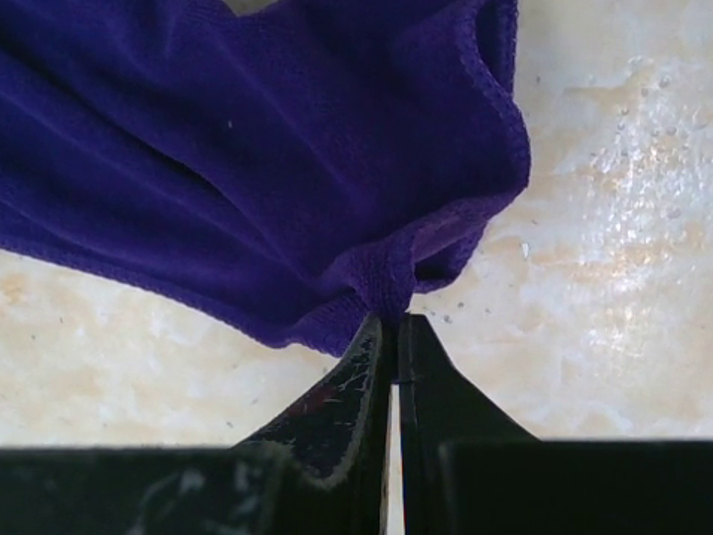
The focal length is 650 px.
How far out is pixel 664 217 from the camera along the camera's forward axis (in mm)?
212

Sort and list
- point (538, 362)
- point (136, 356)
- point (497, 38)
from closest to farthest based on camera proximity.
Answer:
point (497, 38) → point (538, 362) → point (136, 356)

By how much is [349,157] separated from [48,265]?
140mm

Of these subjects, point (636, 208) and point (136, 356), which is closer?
point (636, 208)

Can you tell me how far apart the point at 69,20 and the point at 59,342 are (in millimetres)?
132

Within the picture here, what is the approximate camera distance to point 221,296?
24.7cm

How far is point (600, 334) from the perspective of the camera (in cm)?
23.2

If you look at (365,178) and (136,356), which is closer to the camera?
(365,178)

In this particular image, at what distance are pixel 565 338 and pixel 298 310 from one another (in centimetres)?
9.9

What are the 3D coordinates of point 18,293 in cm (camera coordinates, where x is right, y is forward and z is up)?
(-13.8, 27.9, -1.0)

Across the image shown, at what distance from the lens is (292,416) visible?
3.54 inches

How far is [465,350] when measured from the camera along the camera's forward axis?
0.245 m

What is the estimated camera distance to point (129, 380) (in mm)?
283

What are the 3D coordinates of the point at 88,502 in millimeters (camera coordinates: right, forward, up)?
(-13, 34, -12)

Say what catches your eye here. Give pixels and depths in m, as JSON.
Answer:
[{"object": "pinched hem", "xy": [383, 284], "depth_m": 0.176}]

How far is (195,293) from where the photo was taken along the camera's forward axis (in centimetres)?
25.0

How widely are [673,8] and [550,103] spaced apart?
0.047m

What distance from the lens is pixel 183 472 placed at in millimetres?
34
